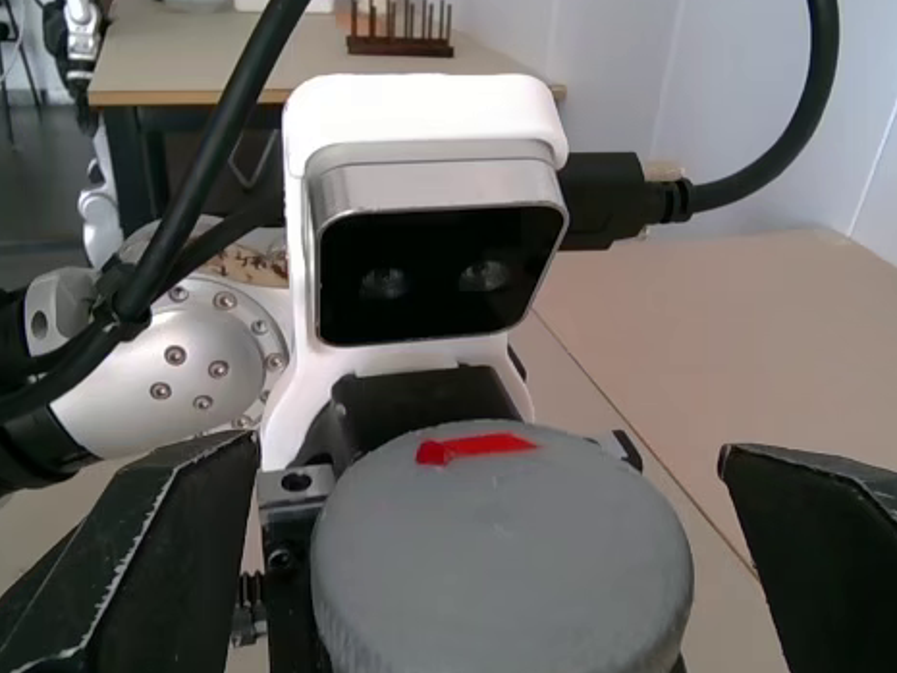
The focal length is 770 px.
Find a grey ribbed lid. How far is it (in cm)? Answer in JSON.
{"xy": [502, 565], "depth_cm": 8.6}
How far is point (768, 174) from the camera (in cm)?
15.3
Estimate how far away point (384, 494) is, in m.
0.099
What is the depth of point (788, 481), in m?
0.087
